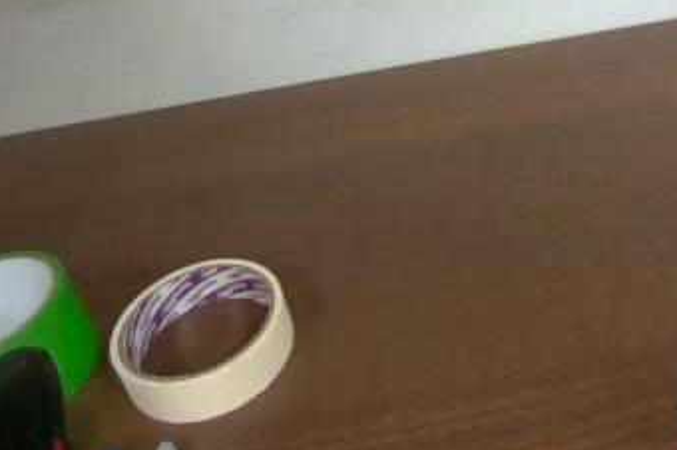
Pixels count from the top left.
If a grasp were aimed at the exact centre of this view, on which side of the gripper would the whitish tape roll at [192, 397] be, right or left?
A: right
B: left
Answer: B: left
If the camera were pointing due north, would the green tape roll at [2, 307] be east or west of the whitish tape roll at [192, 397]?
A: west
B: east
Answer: A: west
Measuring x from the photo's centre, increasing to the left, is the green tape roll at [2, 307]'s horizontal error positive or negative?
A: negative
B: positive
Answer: B: positive
